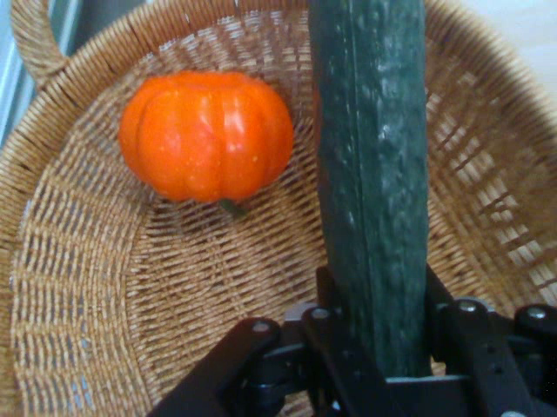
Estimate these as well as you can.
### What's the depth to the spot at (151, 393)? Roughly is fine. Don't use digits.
eleven inches

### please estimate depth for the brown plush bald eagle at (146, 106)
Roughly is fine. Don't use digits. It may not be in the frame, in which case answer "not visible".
not visible

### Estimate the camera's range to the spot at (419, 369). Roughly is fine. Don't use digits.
six inches

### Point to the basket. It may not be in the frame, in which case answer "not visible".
(78, 287)

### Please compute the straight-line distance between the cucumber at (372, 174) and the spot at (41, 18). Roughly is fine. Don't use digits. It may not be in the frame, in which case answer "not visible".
seven inches

